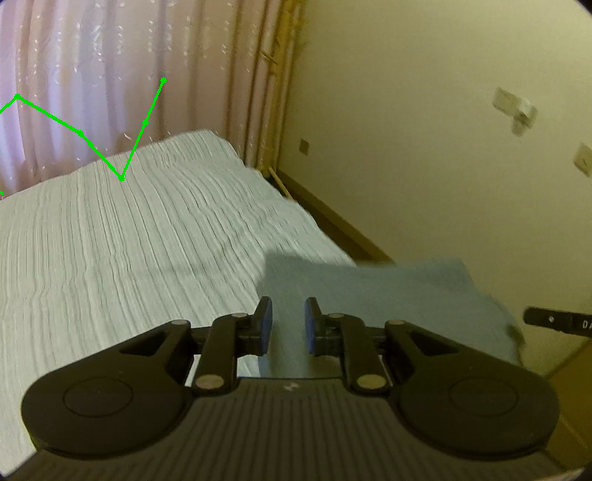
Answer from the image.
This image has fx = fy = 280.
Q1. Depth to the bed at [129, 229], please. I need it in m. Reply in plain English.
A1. From where the picture was taken, the bed at [129, 229] is about 0.42 m away.

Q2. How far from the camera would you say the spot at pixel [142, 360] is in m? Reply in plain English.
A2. Relative to the camera, the spot at pixel [142, 360] sits at a depth of 0.06 m.

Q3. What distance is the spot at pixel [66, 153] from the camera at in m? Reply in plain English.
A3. The camera depth at the spot at pixel [66, 153] is 0.81 m.

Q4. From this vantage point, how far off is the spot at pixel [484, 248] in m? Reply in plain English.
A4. The spot at pixel [484, 248] has a depth from the camera of 1.08 m.

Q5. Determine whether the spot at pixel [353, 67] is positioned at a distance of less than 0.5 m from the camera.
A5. No

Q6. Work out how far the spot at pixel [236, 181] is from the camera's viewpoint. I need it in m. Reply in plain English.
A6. Measured from the camera, the spot at pixel [236, 181] is 0.55 m away.

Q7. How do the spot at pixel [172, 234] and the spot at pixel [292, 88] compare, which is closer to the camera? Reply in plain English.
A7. When the spot at pixel [172, 234] and the spot at pixel [292, 88] are compared by distance to the camera, the closer is the spot at pixel [172, 234].

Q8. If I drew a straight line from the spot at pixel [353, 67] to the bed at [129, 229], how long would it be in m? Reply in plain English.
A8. Taking depth into account, the spot at pixel [353, 67] and the bed at [129, 229] are 1.30 m apart.

